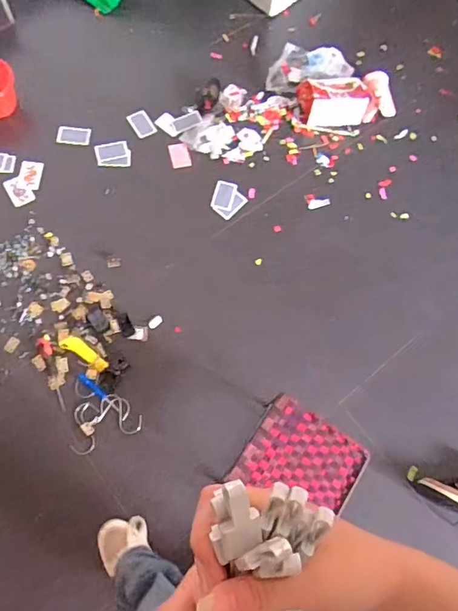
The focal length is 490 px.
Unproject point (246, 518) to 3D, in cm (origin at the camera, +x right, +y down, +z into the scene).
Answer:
(0.8, 9.8, 22.5)

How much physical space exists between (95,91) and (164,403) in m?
1.010

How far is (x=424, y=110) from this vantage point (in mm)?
1547

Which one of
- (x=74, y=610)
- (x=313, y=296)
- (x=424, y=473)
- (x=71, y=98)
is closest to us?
(x=74, y=610)

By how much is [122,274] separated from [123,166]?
34.4 cm

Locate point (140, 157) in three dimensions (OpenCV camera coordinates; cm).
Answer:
(-26.4, -44.1, 144.8)

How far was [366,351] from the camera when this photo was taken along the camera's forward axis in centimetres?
134.4

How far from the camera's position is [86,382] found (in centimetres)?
123.7

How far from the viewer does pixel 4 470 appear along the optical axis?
3.924ft

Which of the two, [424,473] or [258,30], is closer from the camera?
[424,473]

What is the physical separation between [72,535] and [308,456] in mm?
602

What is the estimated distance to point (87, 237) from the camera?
135.7cm

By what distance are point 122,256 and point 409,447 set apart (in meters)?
0.912

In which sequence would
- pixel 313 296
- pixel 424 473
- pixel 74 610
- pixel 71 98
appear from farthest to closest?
pixel 71 98 → pixel 313 296 → pixel 424 473 → pixel 74 610

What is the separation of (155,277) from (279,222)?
1.265ft

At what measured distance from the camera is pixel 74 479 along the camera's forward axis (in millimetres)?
1188

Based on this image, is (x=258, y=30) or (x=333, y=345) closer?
(x=333, y=345)

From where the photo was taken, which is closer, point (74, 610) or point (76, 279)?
point (74, 610)

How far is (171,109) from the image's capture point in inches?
59.20

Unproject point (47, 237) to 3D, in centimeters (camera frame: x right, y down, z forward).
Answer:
(-50.3, -18.7, 134.9)

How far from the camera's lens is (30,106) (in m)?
1.500

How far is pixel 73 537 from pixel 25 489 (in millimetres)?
166

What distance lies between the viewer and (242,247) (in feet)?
4.547
